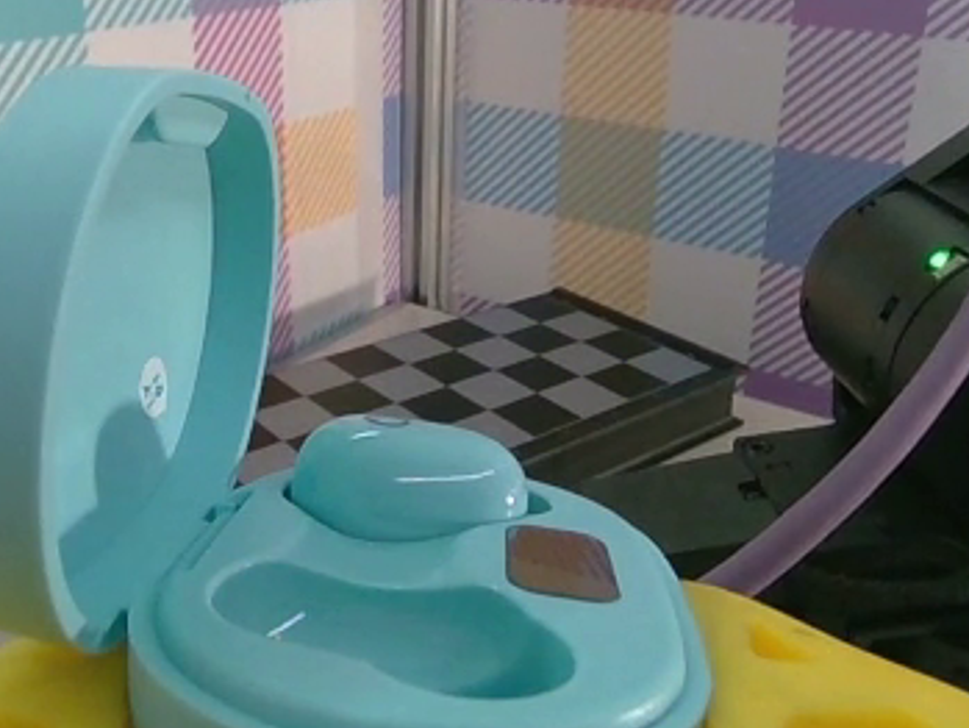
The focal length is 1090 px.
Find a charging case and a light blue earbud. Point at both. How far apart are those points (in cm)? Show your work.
Charging case: at (448, 587), depth ≈ 7.3 cm
Light blue earbud: at (376, 476), depth ≈ 8.3 cm
Gap across the image ≈ 0.8 cm
Depth gap = 8.3 - 7.3 = 1.0 cm
Straight-line distance = √(gap across the image² + depth gap²) = √(0.8² + 1.0²) = 1.3 cm
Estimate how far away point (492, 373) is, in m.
0.71
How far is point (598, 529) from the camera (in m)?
0.09
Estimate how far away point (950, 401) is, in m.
0.21
